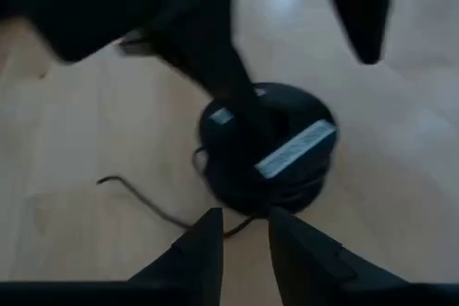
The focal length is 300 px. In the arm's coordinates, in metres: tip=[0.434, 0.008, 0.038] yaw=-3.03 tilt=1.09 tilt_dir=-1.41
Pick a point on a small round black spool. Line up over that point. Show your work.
Small round black spool: pixel (250, 193)
Going straight down, the gripper lands at: (249, 263)
Error right in the image ≈ 0.003 m
Error up in the image ≈ 0.025 m
Image right, in the arm's axes = (cos(yaw), sin(yaw)) = (cos(-3.03), sin(-3.03)) = (-0.994, -0.111)
Image up, in the arm's axes = (-sin(yaw), cos(yaw)) = (0.111, -0.994)
Move = error right × image right + error up × image up = 0.003 × (-0.994, -0.111) + 0.025 × (0.111, -0.994) = (0.000, -0.025) m
Goal = tip + move = (0.434, 0.008) + (0.000, -0.025) = (0.434, -0.017) m
Distance to move = √(0.000² + (-0.025)²) = 0.025 m
Lined up already (within 0.02 m)? 0.025 ≥ 0.02, so no
